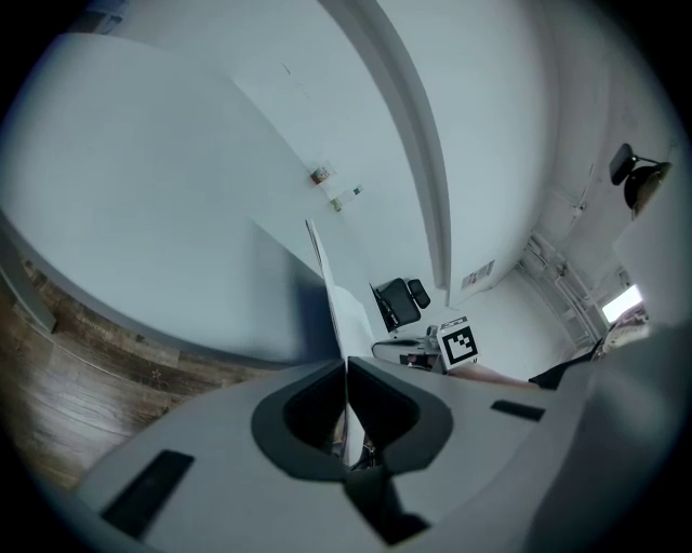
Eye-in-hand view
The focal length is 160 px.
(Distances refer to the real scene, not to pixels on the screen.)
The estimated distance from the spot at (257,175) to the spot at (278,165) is 183 millimeters.
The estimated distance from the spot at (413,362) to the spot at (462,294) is 2703 millimeters.
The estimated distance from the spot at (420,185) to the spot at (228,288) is 1280 millimeters.
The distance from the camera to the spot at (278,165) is 375 millimeters.
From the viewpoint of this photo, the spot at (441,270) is 1889 millimeters away.
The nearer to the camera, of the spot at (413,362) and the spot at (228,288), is the spot at (228,288).
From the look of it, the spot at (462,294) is 2314 millimeters from the camera.
